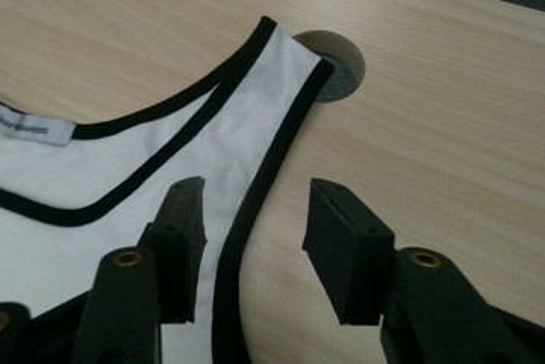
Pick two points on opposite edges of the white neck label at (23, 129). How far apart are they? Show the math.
Real size ≈ 1.5 cm
Endpoints: (21, 139), (29, 114)
Size in the image = √((29 − 21)² + (139 − 114)²) = 26 px
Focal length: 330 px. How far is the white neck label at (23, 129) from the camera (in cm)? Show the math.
Depth = focal length × real size / size in the image = 330 × 1.5 / 26 = 19.0 cm
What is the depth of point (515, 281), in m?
0.148
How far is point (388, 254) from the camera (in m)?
0.071
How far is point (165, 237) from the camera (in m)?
0.072
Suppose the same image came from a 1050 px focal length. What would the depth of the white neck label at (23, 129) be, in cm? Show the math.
Depth = focal length × real size / size in the image = 1050 × 1.5 / 26 = 60.6 cm
